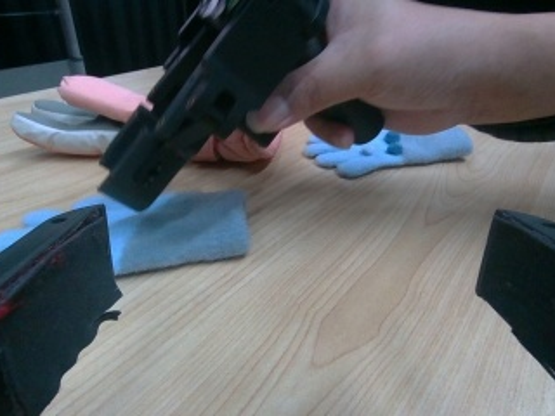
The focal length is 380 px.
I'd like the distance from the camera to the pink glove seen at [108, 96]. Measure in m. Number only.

0.271

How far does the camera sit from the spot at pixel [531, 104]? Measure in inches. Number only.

7.1

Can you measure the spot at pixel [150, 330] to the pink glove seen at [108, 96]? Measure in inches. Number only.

7.5

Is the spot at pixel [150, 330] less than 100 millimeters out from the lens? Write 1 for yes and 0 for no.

0

